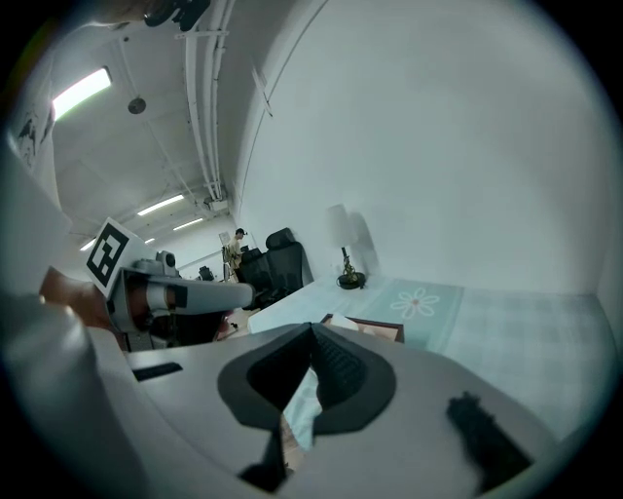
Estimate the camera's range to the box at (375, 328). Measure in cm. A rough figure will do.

27 cm.

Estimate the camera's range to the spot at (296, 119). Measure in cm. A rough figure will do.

70 cm.

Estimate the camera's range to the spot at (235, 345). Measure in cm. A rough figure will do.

7 cm.

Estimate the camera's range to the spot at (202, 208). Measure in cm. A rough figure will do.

408 cm.

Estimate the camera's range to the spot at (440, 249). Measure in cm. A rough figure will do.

39 cm.

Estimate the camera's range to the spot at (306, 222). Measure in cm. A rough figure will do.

105 cm.

